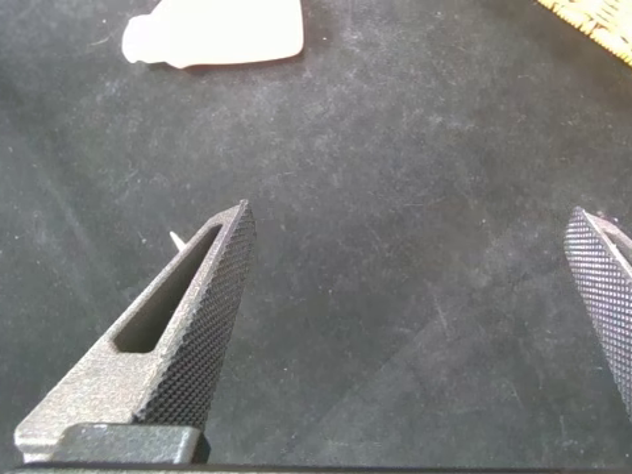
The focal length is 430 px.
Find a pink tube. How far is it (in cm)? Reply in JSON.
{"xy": [216, 30], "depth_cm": 27.1}
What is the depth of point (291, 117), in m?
0.276
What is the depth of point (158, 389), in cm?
7.3
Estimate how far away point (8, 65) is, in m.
0.308
